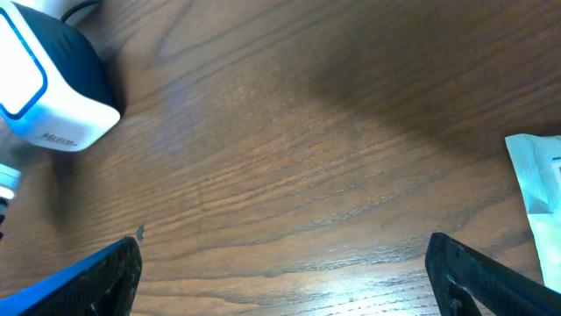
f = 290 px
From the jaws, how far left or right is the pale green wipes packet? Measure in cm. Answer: Right 13.4 centimeters
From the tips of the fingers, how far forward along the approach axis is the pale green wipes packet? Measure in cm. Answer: ~6.5 centimeters
